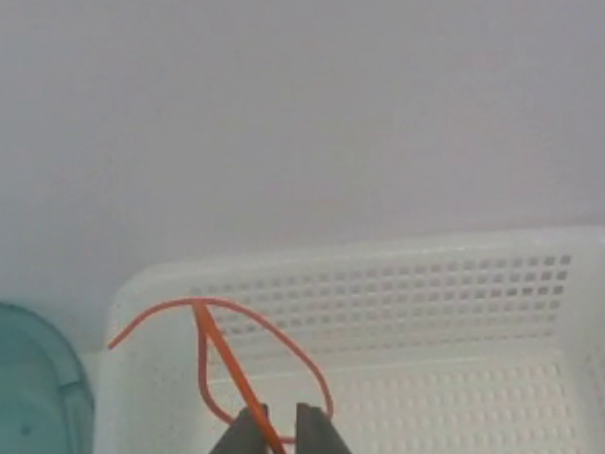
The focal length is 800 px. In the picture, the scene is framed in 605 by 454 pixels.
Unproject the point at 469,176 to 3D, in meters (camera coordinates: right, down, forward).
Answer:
(0.105, -0.032, 0.518)

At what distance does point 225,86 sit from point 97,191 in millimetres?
107

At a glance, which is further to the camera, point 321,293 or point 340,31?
point 321,293

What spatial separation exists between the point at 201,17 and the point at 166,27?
1.7 centimetres

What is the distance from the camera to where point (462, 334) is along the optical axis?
0.61 m

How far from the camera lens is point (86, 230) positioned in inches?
19.86

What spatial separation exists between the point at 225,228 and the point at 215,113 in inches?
3.99

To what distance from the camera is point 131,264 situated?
1.776ft

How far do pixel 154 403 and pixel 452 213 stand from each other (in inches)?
9.27

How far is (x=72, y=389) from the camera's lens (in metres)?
0.52

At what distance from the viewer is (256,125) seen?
456mm

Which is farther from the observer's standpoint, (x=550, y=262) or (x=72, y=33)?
(x=550, y=262)

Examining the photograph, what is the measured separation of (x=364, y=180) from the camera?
19.94 inches

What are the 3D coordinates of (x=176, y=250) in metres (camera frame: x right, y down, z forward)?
(-0.083, 0.014, 0.536)

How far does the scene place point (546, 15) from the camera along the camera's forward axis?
16.72 inches

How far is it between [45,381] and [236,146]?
23.7cm

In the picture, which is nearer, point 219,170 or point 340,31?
point 340,31

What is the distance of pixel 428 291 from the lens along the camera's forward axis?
0.57 meters

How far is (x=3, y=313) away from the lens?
1.812ft

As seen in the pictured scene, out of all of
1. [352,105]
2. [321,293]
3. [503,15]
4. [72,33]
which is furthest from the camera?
[321,293]

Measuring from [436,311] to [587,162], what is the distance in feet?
0.48

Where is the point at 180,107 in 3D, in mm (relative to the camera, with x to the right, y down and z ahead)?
(-64, -63, 436)

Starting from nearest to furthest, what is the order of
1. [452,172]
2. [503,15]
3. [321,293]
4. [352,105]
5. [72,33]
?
[72,33], [503,15], [352,105], [452,172], [321,293]
